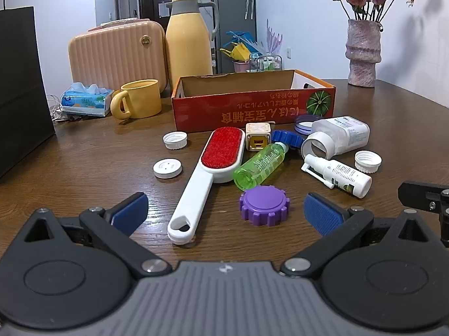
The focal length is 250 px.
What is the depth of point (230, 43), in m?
2.942
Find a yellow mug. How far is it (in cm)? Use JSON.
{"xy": [139, 96], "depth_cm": 54.0}
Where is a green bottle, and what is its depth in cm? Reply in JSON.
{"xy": [250, 175], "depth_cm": 27.8}
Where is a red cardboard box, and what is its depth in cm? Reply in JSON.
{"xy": [207, 103], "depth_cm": 44.0}
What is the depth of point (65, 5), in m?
2.180
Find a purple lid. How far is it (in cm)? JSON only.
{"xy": [263, 204], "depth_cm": 24.3}
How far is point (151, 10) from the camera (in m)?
4.223
